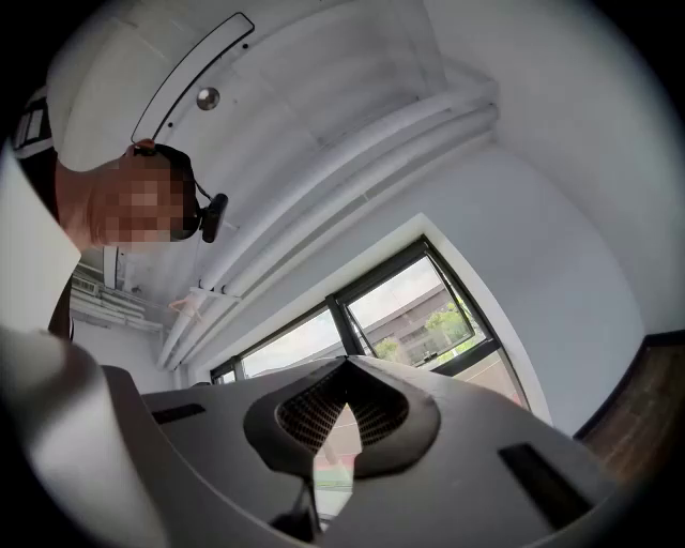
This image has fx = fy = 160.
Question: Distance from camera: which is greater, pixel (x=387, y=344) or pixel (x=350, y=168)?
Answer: Pixel (x=387, y=344)

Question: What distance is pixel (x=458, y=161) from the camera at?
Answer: 89.4 centimeters

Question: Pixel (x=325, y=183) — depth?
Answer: 90.0 centimeters

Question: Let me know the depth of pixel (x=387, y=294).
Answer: 132.0 centimeters

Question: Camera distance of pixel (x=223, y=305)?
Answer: 123.1 centimeters

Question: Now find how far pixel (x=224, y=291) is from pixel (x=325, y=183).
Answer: 113.4 centimeters

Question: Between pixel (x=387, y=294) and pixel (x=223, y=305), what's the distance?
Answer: 145.2 centimeters

